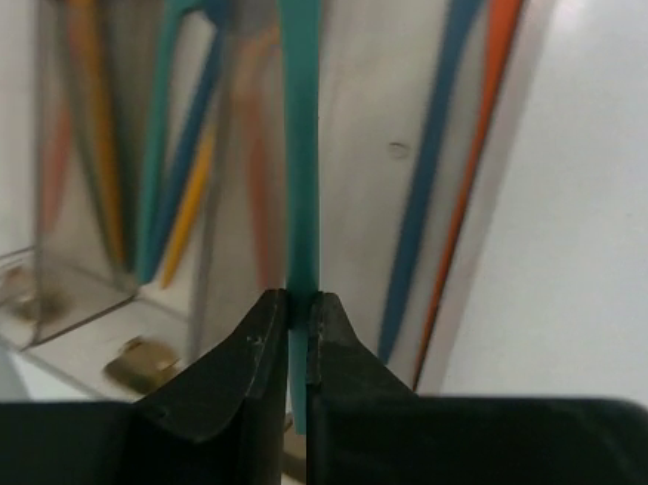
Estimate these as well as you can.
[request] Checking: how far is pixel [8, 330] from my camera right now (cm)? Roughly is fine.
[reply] The depth is 25 centimetres.
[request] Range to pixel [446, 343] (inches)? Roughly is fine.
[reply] Around 9 inches.
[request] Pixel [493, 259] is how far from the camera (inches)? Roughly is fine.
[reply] Close to 8 inches.
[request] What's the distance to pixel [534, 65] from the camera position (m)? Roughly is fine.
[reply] The depth is 0.18 metres.
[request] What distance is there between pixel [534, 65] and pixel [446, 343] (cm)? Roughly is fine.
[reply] Just about 10 centimetres.
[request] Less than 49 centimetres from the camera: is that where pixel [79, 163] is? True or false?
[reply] True.
